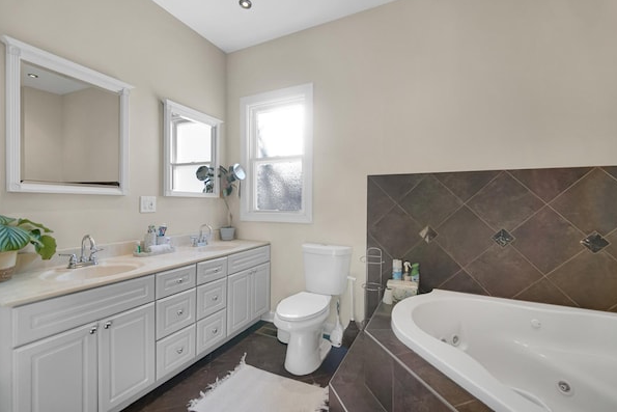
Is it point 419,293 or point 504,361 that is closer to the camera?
point 504,361

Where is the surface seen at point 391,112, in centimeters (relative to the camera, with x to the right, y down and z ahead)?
(67, -76, 215)

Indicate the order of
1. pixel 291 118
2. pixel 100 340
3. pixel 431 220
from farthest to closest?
pixel 291 118
pixel 431 220
pixel 100 340

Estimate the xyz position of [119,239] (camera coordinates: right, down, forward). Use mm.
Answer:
(-1370, 239, 1917)

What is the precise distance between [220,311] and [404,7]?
2806 millimetres

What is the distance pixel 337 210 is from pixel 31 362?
1997 mm

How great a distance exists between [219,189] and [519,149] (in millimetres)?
2544

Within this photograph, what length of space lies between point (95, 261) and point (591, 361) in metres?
2.96

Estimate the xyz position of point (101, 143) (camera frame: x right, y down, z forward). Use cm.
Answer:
(-143, -43, 180)

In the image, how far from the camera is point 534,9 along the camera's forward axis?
173 centimetres

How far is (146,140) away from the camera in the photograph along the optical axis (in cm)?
210

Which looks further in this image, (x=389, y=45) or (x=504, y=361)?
(x=389, y=45)

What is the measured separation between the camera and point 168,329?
167 centimetres

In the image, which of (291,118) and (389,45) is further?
(291,118)

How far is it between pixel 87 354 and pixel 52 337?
7.4 inches

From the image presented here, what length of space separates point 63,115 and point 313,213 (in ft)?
6.17

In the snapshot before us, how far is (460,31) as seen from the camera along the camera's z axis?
1.92 metres

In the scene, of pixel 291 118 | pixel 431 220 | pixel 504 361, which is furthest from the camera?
pixel 291 118

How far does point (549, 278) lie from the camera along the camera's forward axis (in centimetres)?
173

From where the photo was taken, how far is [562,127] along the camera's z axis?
1.69 m

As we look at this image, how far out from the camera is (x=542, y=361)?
154 cm

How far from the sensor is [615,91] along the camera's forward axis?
1.58 m

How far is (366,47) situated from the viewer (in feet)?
7.32
